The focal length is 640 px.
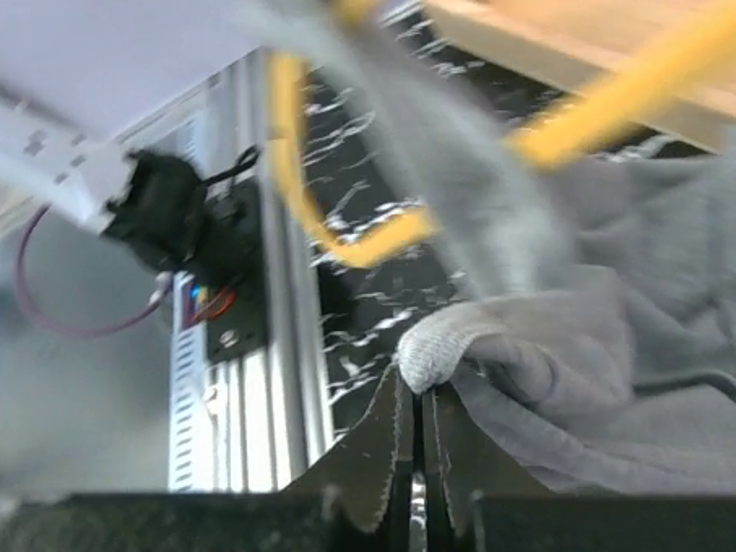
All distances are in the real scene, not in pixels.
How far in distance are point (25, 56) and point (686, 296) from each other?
0.75 m

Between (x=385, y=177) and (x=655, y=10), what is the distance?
0.881ft

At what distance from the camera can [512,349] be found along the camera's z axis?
0.14 meters

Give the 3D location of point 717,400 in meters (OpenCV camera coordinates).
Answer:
(0.190, 0.068, 0.327)

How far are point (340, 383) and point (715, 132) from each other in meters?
0.34

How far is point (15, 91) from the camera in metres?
0.80

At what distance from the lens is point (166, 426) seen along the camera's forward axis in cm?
60.8

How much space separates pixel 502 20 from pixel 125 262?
1.624ft

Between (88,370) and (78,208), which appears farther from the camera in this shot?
(88,370)

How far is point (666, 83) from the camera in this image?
0.13 m

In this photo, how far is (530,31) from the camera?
50.8 cm

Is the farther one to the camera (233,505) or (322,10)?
(322,10)

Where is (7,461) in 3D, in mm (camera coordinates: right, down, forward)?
(-390, 202, 716)

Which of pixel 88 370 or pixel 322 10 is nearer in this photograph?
pixel 322 10

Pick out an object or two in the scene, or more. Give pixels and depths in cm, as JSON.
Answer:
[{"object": "grey cloth", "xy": [437, 171], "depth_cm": 19.3}]

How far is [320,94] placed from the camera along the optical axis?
0.70 metres

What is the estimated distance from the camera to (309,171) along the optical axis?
0.66 m

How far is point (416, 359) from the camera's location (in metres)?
0.13
